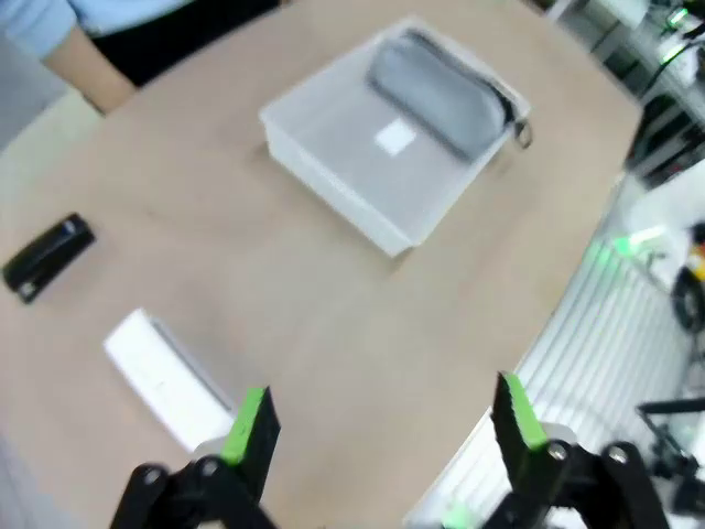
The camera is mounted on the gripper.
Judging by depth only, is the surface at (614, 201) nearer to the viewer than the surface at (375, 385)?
no
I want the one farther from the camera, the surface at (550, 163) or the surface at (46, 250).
the surface at (550, 163)
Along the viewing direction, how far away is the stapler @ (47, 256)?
33.0 cm
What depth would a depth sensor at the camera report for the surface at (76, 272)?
37.1 cm
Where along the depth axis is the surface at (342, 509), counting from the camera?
36.5 cm
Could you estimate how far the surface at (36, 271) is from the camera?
32.6 cm
